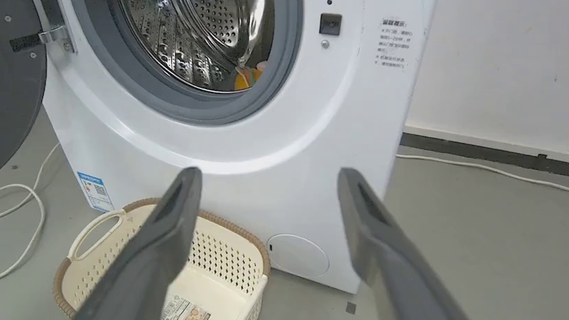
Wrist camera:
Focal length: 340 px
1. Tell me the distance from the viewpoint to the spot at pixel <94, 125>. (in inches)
Close to 22.4 in.
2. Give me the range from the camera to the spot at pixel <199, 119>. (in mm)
506 mm from the camera.
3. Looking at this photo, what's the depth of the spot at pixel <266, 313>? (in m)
0.608 m, roughly.
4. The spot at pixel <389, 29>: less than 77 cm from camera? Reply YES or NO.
YES.
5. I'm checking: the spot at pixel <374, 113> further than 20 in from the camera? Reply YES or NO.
NO.
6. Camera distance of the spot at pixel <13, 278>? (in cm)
Depth: 63.8 cm.
